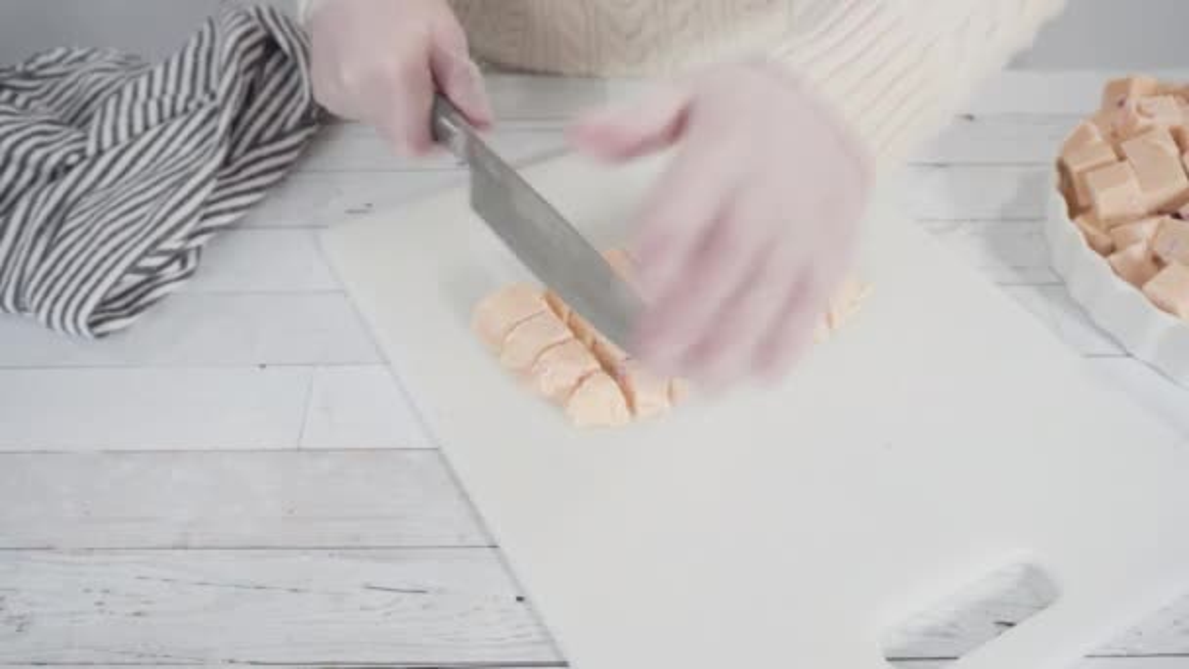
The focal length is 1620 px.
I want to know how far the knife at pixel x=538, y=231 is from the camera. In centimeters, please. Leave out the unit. 80.8
